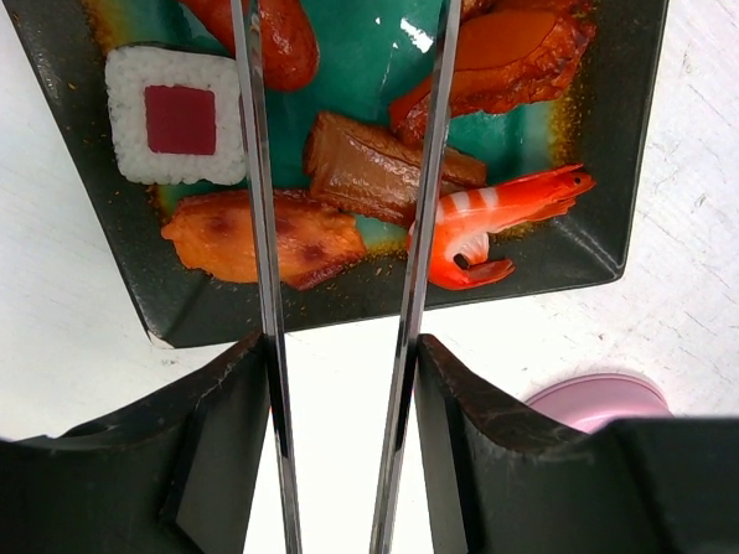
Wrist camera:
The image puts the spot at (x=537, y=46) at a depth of 15 cm.
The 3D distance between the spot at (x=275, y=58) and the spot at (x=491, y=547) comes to 14 cm.
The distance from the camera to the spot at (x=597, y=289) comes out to 25 cm.
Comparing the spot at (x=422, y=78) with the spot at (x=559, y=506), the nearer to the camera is the spot at (x=559, y=506).
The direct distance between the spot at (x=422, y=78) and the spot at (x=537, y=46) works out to 4 cm.
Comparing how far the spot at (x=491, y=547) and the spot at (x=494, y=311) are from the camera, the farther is the spot at (x=494, y=311).
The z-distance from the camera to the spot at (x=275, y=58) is 15 cm.
